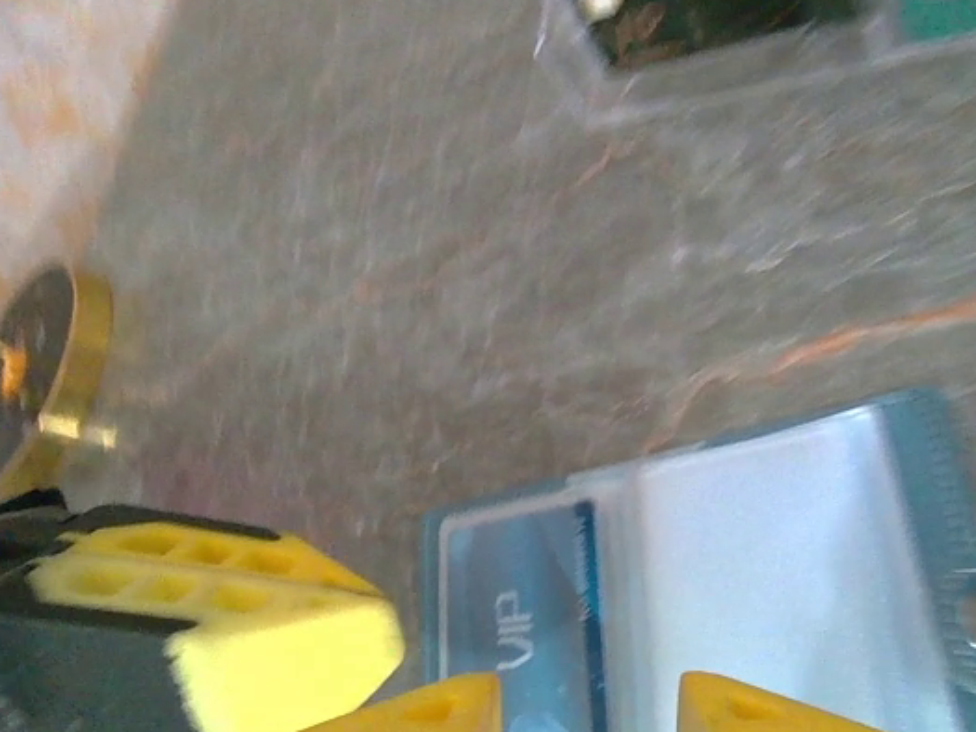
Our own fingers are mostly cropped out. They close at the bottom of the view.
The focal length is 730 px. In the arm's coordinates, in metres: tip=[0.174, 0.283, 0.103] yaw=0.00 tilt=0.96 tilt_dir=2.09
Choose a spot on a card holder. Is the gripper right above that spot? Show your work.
Card holder: pixel (768, 569)
Where the gripper would land: (819, 698)
Offset right in the picture ≈ -0.007 m
Offset up in the picture ≈ 0.028 m
Picture right, in the arm's axes = (cos(yaw), sin(yaw)) = (cos(0.00), sin(0.00)) = (1.000, 0.000)
Picture up, in the arm's axes = (-sin(yaw), cos(yaw)) = (0.000, 1.000)
Move = offset right · picture right + offset up · picture up = -0.007 · (1.000, 0.000) + 0.028 · (0.000, 1.000) = (-0.007, 0.028) m
Goal = tip + move = (0.174, 0.283) + (-0.007, 0.028) = (0.167, 0.311) m
Distance to move = √((-0.007)² + 0.028²) = 0.029 m
Lined up (within 0.02 m)? 0.029 ≥ 0.02, so no
